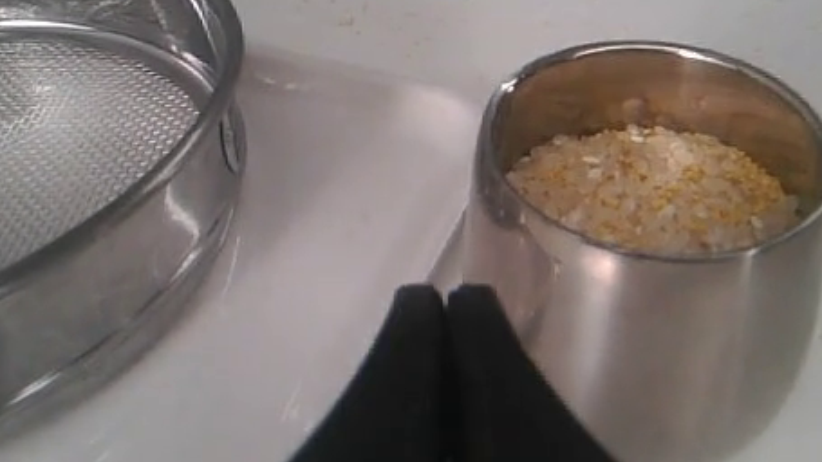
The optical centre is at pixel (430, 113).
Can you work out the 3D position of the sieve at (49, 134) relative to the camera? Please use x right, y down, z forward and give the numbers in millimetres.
(-125, 7, 293)

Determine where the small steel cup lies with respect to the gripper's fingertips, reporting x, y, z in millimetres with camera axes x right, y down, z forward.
(42, 12, 43)

